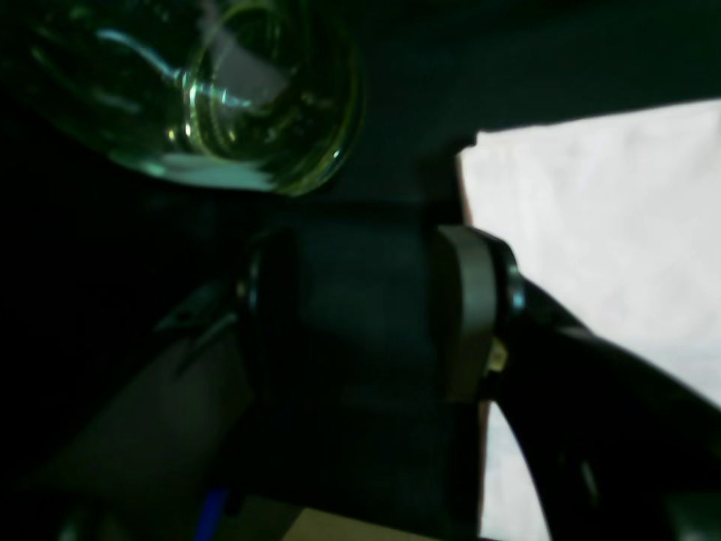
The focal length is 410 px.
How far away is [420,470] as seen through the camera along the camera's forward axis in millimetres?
224

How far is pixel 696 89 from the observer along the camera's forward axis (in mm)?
156

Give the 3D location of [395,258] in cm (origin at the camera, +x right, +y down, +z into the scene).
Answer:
(1.8, -0.6, 21.3)

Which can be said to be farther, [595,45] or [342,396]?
[342,396]

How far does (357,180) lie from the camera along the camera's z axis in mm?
215

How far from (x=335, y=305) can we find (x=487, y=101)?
12.9cm

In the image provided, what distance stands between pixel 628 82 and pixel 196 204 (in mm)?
230

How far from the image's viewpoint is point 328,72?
208 millimetres

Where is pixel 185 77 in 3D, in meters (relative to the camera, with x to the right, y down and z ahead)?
(-0.090, -0.100, 0.215)

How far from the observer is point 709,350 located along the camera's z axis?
0.165 m

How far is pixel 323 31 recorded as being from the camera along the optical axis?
20.7 centimetres

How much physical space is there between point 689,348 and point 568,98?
0.119 meters

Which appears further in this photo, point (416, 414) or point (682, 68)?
point (416, 414)

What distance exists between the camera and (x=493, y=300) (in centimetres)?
8.3

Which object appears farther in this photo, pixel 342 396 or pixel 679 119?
pixel 342 396

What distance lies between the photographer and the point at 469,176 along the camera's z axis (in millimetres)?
193

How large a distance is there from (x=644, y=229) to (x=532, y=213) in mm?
45

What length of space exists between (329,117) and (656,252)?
16.3cm

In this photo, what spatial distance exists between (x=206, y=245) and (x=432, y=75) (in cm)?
16.3

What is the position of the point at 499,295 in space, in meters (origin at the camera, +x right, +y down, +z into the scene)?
(0.029, 0.005, 0.084)

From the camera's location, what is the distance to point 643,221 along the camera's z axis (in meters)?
0.168
